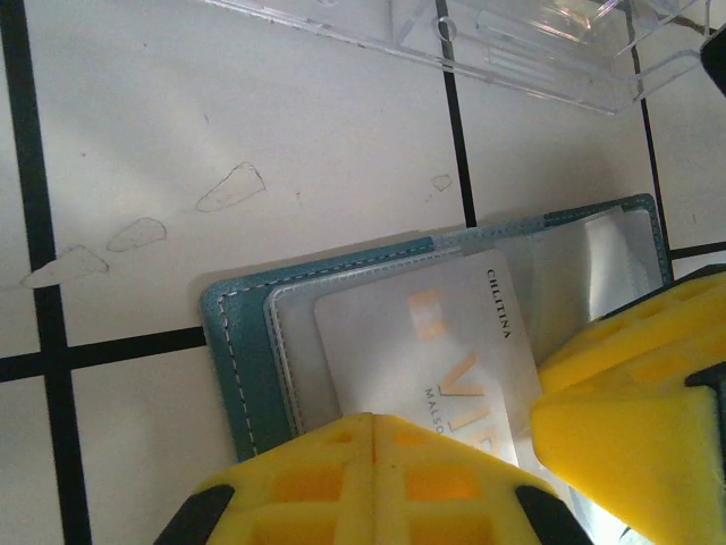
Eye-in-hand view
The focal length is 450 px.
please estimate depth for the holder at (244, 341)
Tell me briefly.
9.1cm from the camera.
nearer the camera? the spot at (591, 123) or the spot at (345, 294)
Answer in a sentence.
Pretty sure it's the spot at (345, 294).
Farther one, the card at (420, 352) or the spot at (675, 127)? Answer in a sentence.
It would be the spot at (675, 127).
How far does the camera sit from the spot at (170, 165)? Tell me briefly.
Estimated at 8.9cm.
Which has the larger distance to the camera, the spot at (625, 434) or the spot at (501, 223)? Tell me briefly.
The spot at (501, 223).
